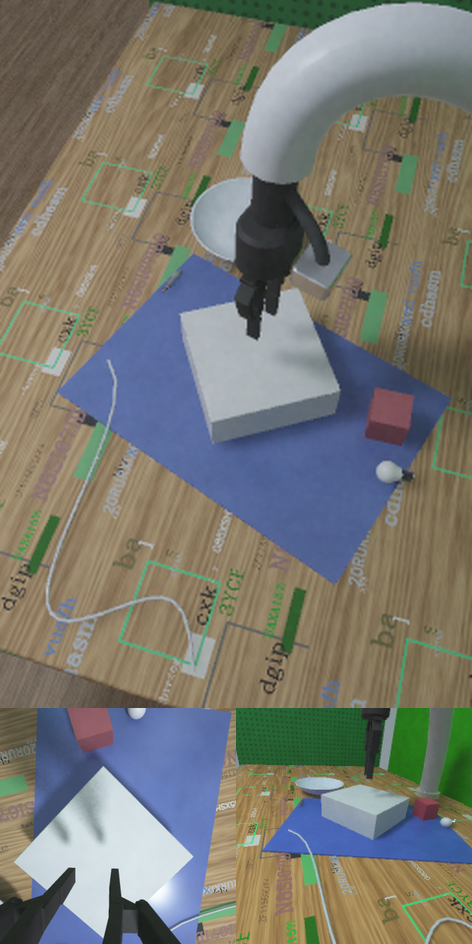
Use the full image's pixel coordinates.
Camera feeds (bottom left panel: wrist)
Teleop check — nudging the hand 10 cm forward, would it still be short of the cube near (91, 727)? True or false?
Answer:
false
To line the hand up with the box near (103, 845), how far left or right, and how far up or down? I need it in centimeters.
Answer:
0.6 cm to the right and 1.9 cm up should do it.
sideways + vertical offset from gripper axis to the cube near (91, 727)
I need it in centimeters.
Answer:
Move the gripper 0.8 cm to the left and 16.3 cm up.
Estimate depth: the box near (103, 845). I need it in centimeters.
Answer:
Maybe 20.1 cm.
